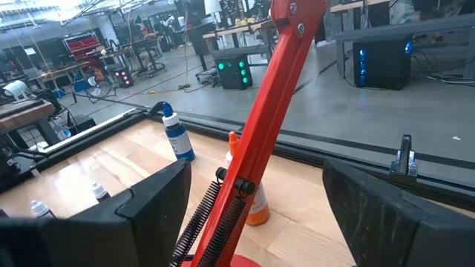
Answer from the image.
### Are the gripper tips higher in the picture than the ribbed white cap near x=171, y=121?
No

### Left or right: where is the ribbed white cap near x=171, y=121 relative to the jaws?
Left

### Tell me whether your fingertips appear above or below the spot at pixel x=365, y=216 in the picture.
Above

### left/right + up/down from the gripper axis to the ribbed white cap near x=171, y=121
Left: 5.0 in, then down: 2.9 in

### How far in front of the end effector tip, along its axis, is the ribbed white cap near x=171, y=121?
~12.1 in

